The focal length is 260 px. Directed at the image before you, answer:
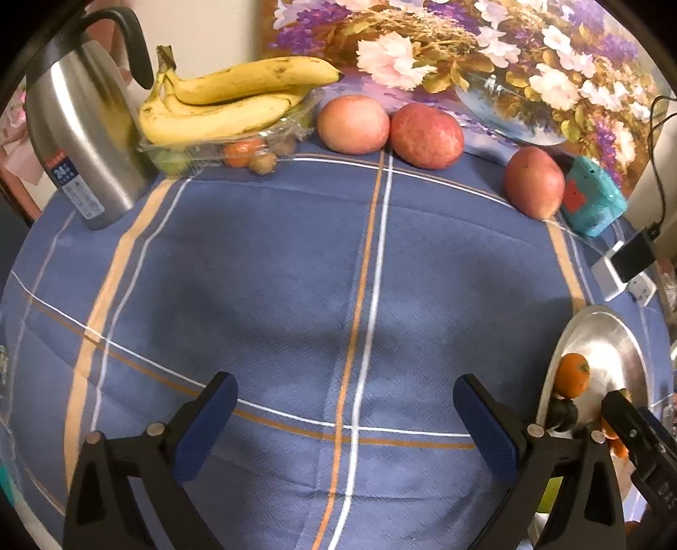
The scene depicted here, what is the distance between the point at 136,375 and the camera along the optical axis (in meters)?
0.137

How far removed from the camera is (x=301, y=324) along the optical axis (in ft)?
0.530

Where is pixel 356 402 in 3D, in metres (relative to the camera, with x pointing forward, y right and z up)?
(0.144, 0.008, -0.062)

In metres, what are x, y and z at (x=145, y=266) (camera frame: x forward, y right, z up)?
(0.173, -0.167, 0.026)

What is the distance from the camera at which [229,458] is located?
0.405 ft

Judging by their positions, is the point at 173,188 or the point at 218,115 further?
the point at 173,188

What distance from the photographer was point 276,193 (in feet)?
0.682

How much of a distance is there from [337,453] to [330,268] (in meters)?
0.120

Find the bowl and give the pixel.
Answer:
[609, 339]

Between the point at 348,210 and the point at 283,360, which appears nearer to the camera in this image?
the point at 283,360

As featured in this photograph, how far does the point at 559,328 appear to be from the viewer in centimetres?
16.5

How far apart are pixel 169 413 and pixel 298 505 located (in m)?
0.100

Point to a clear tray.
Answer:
[181,155]

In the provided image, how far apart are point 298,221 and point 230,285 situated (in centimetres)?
7.2

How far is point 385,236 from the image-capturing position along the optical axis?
7.58 inches

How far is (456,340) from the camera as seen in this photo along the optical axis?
0.529 ft

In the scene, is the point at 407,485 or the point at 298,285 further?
the point at 298,285

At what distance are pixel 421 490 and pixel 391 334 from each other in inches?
4.07

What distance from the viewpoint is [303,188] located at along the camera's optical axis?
0.211 m

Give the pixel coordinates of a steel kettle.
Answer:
[84, 140]
